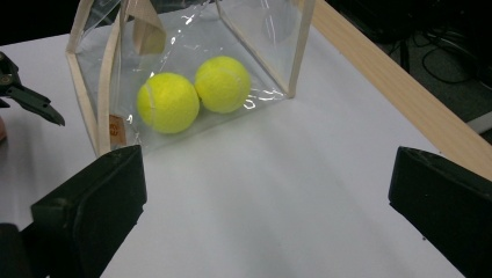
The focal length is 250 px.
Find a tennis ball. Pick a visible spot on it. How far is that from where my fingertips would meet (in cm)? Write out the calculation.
Where the fingertips would meet: at (265, 153), depth ≈ 11.2 cm
Tennis ball: at (168, 101), depth ≈ 25.2 cm
Forward = object depth - fingertip depth = 25.2 - 11.2 = 14.0 cm
Right of the fingertips ≈ -8.6 cm
Down from the fingertips ≈ -4.4 cm
Distance = sqrt(forward^2 + right^2 + down^2) = sqrt(14.0^2 + (-8.6)^2 + (-4.4)^2) = 17.0 cm
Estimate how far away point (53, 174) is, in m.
0.266
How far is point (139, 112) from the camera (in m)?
0.268
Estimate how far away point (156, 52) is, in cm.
29.3
